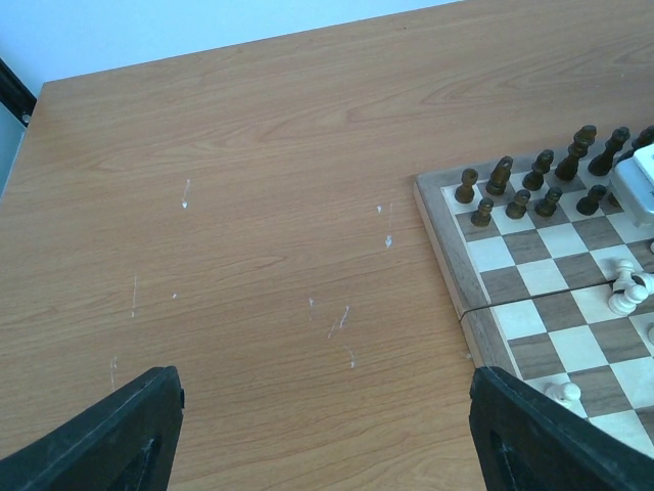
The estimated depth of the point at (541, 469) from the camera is 65mm.
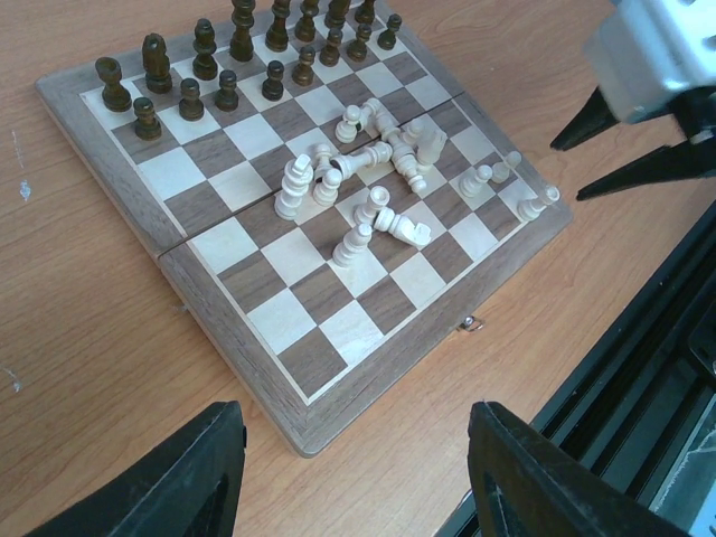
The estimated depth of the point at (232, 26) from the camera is 334mm.
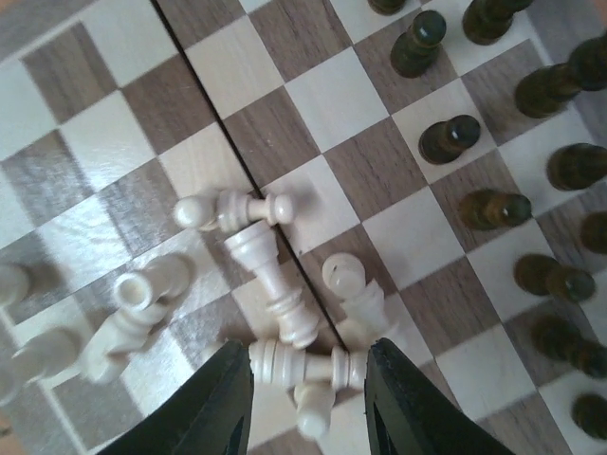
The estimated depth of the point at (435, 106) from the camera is 141mm.
